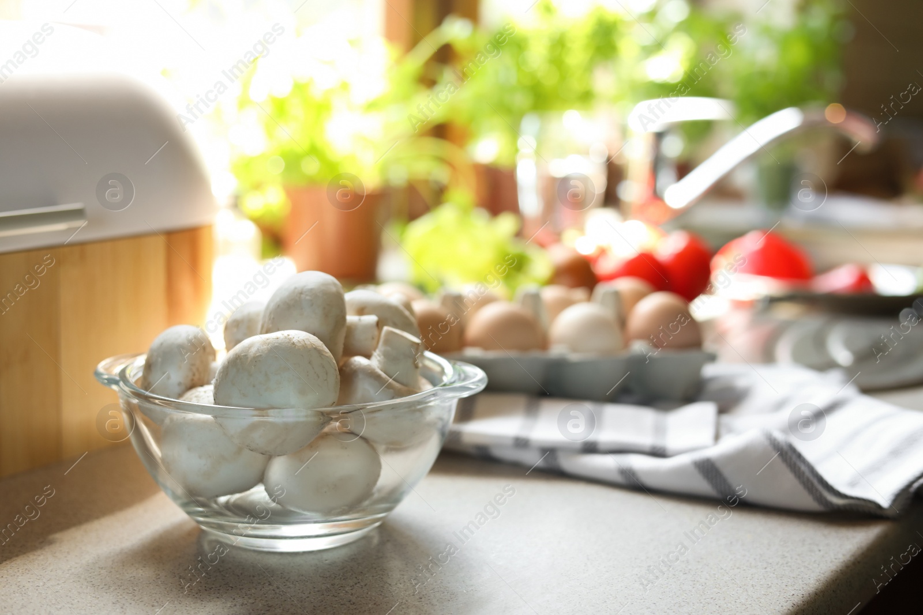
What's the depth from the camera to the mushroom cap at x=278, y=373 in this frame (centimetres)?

57.1 cm

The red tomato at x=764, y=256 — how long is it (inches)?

3.3 in

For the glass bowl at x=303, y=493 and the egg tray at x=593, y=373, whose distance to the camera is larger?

the egg tray

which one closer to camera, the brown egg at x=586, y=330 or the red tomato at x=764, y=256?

the brown egg

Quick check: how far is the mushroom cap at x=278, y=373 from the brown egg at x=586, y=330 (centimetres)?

27.2 cm

